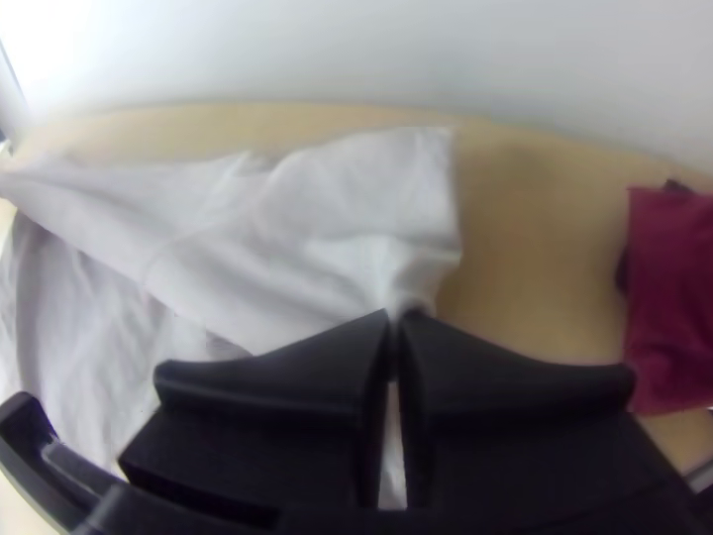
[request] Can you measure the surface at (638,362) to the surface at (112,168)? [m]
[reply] 0.497 m
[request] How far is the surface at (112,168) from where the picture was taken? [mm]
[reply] 296 mm
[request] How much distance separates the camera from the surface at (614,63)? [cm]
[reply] 25.8 cm
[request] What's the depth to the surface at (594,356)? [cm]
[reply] 17.7 cm
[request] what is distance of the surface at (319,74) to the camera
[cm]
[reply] 38.4 cm
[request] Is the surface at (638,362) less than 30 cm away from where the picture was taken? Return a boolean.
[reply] true
